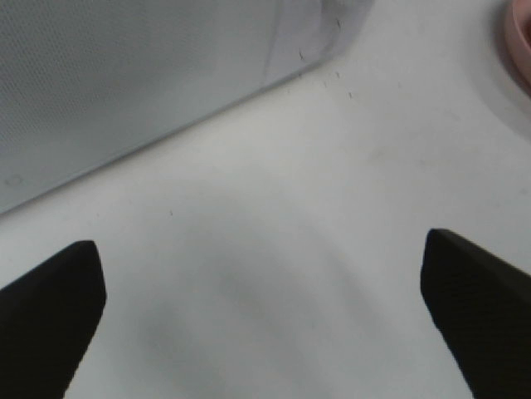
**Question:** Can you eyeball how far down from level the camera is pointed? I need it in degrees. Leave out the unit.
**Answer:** 65

